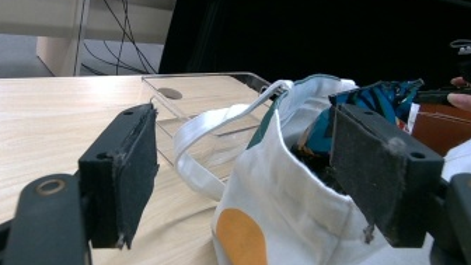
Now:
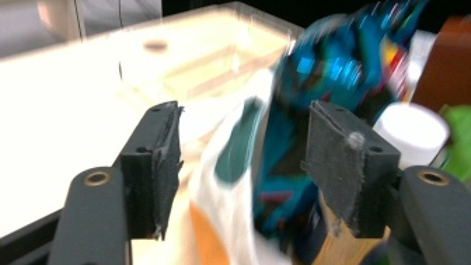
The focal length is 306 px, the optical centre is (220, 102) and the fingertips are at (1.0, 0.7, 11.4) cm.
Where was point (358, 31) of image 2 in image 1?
[375, 95]
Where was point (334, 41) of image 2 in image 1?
[360, 98]
